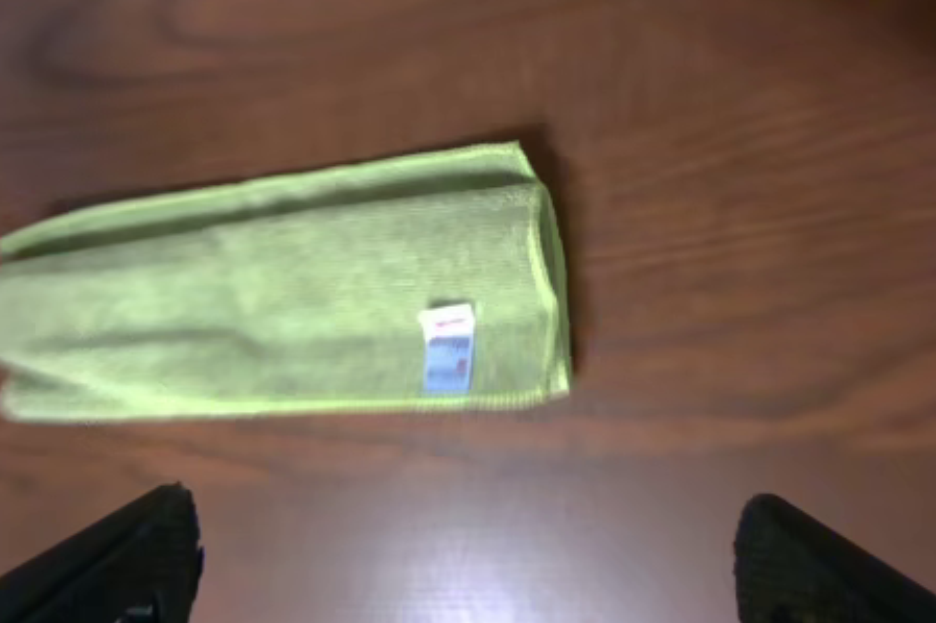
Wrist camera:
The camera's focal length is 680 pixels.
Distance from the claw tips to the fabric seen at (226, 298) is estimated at two hundred forty-four millimetres.
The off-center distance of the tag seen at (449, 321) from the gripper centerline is seven millimetres to the left.
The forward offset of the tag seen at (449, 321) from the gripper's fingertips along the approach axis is one hundred seventy-four millimetres.
